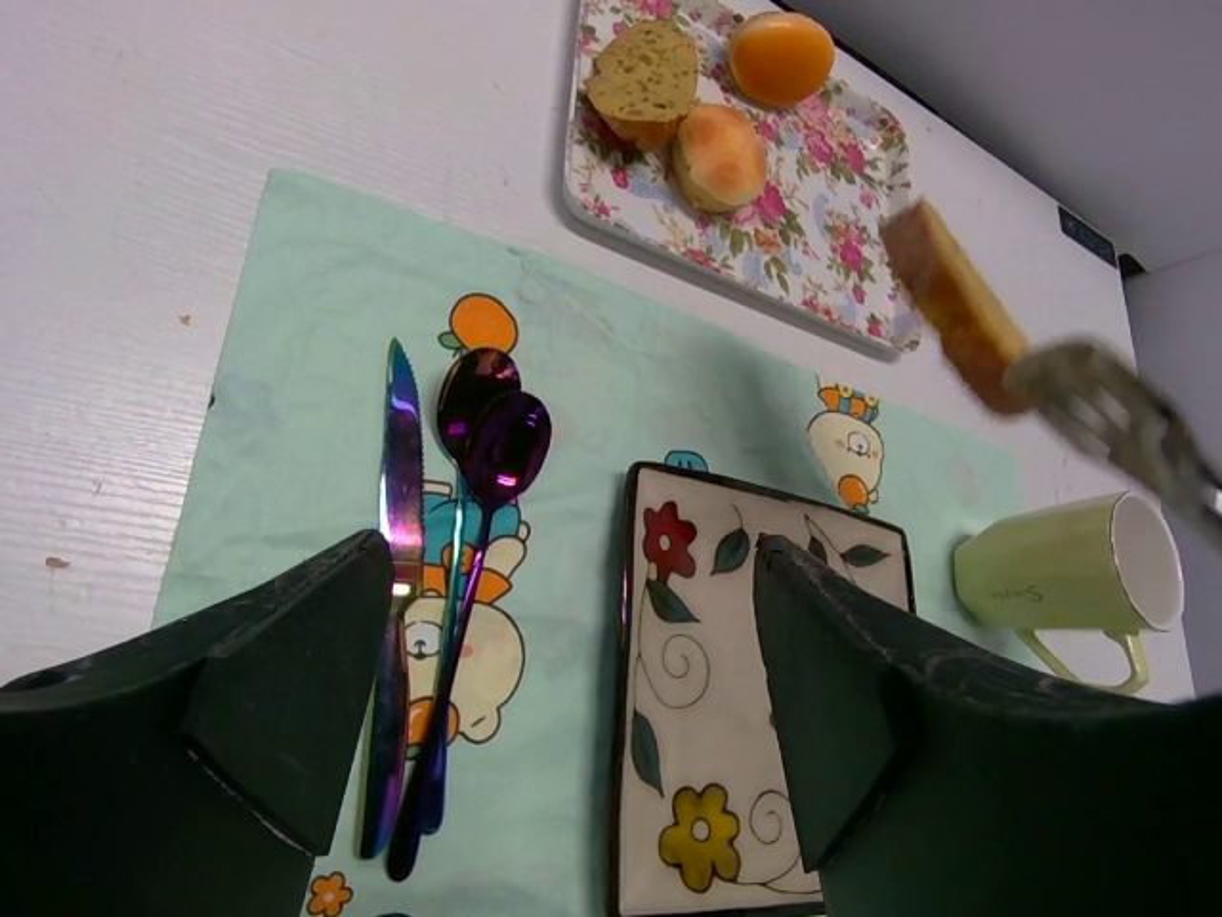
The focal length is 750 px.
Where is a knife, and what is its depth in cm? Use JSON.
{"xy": [401, 507], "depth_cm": 32.8}
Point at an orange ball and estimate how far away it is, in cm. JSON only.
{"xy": [783, 56], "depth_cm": 49.0}
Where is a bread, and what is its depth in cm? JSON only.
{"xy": [642, 81], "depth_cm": 42.8}
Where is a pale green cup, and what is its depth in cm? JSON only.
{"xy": [1093, 564], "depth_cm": 42.9}
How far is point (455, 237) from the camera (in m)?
0.375
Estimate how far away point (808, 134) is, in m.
0.548
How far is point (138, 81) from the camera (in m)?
0.314
